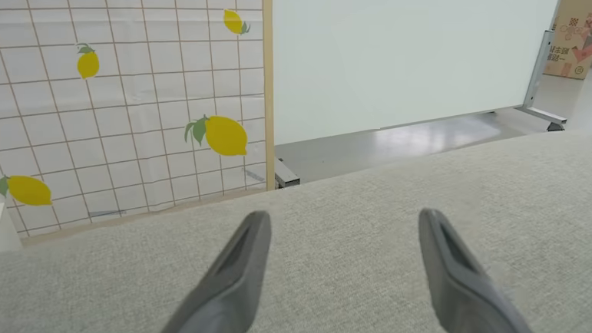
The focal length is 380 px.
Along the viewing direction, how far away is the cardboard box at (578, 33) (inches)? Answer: About 82.6 in from the camera.
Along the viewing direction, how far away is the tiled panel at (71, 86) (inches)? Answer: About 23.8 in from the camera.
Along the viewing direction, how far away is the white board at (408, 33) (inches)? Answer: About 40.6 in from the camera.
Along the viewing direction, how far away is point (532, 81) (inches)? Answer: About 52.3 in from the camera.
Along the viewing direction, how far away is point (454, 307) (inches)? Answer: About 3.0 in from the camera.
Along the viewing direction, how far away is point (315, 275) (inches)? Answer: About 7.4 in from the camera.
